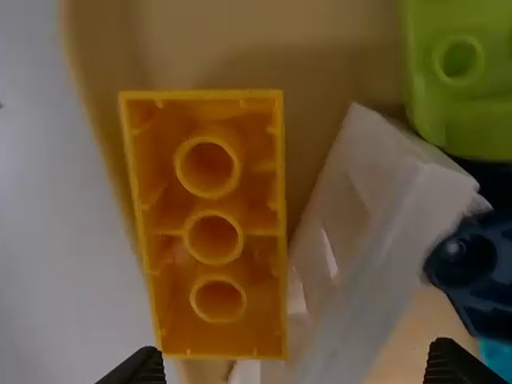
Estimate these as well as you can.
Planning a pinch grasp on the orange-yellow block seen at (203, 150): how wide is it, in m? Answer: 0.033 metres
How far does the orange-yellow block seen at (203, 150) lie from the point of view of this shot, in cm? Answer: 10.2 centimetres
